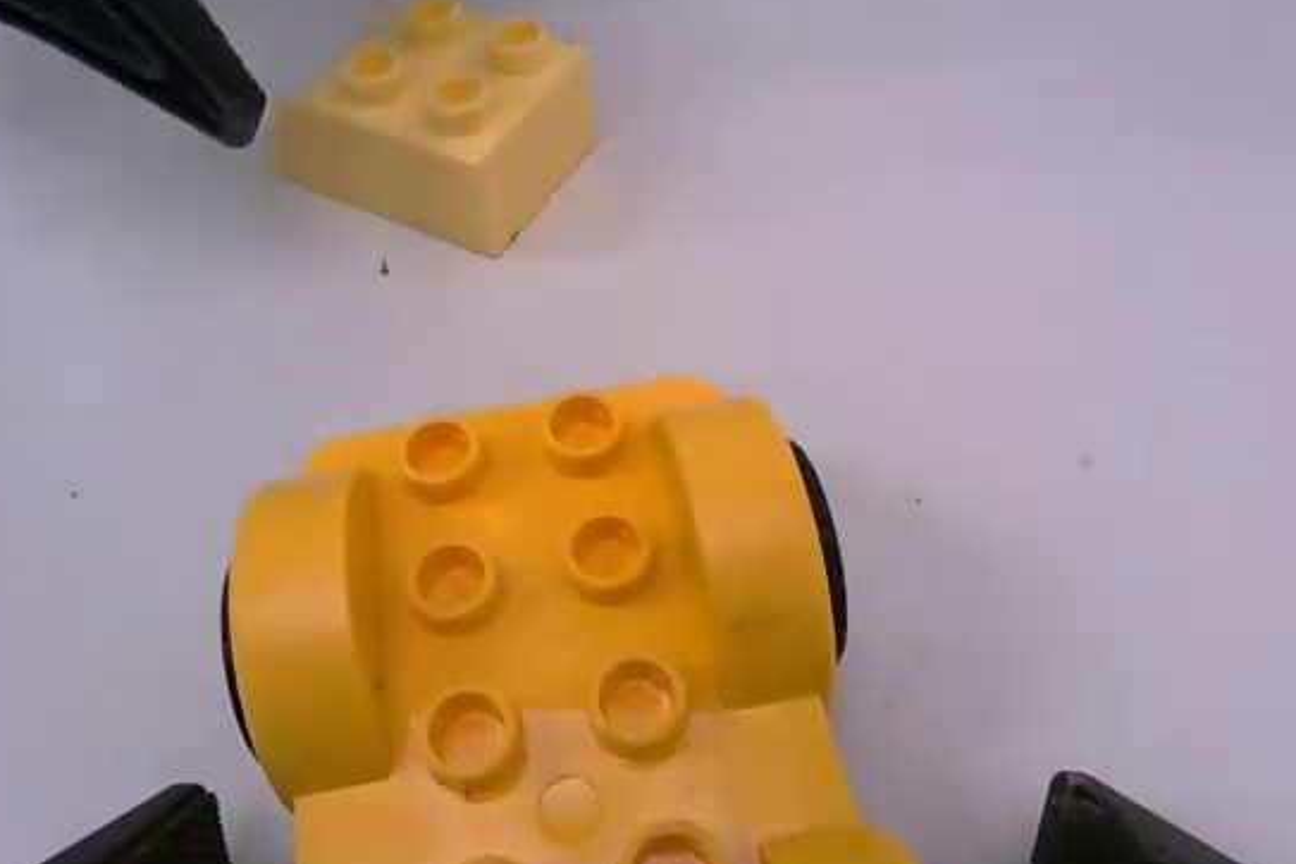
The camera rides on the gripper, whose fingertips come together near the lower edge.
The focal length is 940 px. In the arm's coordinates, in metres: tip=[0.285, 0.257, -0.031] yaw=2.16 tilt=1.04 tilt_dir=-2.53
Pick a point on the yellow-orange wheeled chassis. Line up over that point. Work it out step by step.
Yellow-orange wheeled chassis: pixel (523, 600)
Going straight down, the gripper lands at: (627, 833)
Gap right in the image: about -0.009 m
Gap up in the image: about 0.018 m
Image right, in the arm's axes = (cos(yaw), sin(yaw)) = (cos(2.16), sin(2.16)) = (-0.556, 0.831)
Image up, in the arm's axes = (-sin(yaw), cos(yaw)) = (-0.831, -0.556)
Move = gap right * image right + gap up * image up = -0.009 * (-0.556, 0.831) + 0.018 * (-0.831, -0.556) = (-0.010, -0.017) m
Target = tip + move = (0.285, 0.257) + (-0.010, -0.017) = (0.275, 0.240) m
Length of the move = sqrt((-0.010)^2 + (-0.017)^2) = 0.01972 m
Lined up to begin with (within 0.02 m)? 0.01972 < 0.02, so yes
